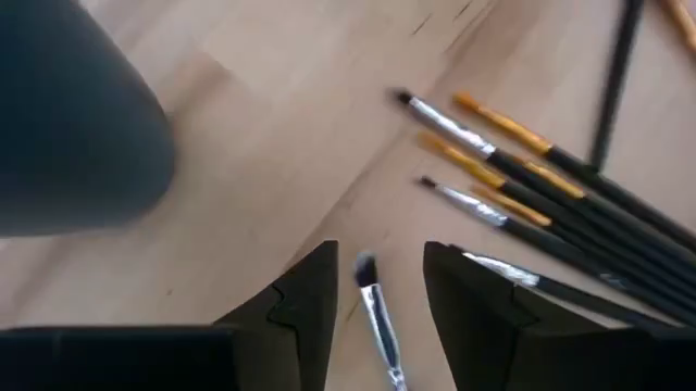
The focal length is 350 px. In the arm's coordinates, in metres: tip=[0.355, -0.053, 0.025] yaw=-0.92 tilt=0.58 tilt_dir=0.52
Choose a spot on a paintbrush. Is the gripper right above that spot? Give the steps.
Paintbrush: at (365, 264)
Spot straight below the gripper: (369, 264)
Gap right in the picture ≈ -0.001 m
Gap up in the picture ≈ 0.000 m
Picture right, in the arm's axes = (cos(yaw), sin(yaw)) = (cos(-0.92), sin(-0.92)) = (0.606, -0.796)
Picture up, in the arm's axes = (-sin(yaw), cos(yaw)) = (0.796, 0.606)
Move = gap right × picture right + gap up × picture up = -0.001 × (0.606, -0.796) + 0.000 × (0.796, 0.606) = (-0.001, 0.001) m
Goal = tip + move = (0.355, -0.053) + (-0.001, 0.001) = (0.354, -0.052) m
Distance to move = √((-0.001)² + 0.001²) = 0.001 m
Lined up (within 0.02 m)? 0.001 < 0.02, so yes
